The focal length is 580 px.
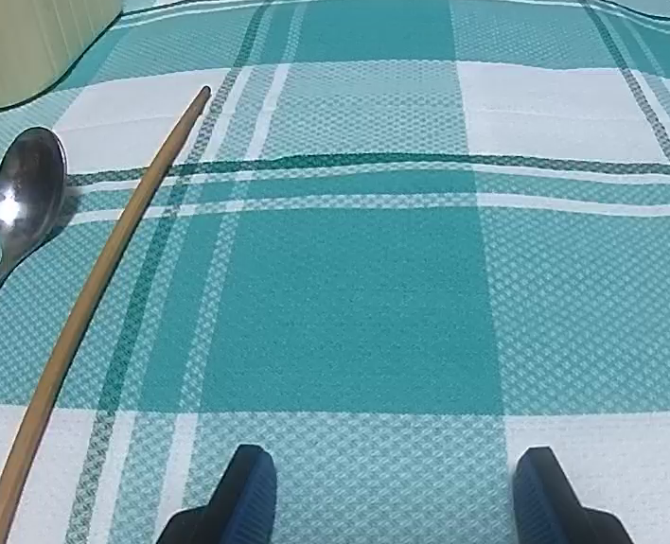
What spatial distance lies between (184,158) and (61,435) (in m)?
0.110

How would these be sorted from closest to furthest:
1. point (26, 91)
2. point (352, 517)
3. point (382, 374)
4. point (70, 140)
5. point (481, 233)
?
point (352, 517), point (382, 374), point (481, 233), point (70, 140), point (26, 91)

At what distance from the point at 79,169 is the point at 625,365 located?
198 mm

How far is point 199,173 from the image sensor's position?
0.647 ft

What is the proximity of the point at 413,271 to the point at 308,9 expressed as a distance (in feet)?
0.623

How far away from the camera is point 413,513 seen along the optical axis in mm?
113

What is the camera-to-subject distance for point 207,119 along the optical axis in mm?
220

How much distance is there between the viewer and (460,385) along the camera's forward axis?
0.133 metres

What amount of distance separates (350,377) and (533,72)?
0.168 meters

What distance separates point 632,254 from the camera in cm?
15.7

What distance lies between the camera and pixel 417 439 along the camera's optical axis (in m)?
0.125

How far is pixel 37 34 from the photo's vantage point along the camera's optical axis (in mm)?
241

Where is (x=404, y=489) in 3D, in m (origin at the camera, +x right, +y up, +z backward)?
(0.014, -0.046, -0.117)

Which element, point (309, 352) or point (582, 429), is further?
point (309, 352)

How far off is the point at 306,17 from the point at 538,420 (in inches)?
9.18

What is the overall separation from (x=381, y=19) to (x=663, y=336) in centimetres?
21.0

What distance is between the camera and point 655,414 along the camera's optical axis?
0.398 ft

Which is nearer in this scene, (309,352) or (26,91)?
(309,352)

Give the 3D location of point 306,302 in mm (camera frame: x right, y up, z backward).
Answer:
(-8, -8, -154)

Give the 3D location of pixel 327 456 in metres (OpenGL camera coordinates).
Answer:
(-0.002, -0.040, -0.123)

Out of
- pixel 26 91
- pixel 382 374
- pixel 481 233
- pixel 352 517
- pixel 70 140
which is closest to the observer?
pixel 352 517

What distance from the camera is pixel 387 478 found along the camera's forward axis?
11.9 centimetres

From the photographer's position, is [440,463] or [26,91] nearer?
[440,463]
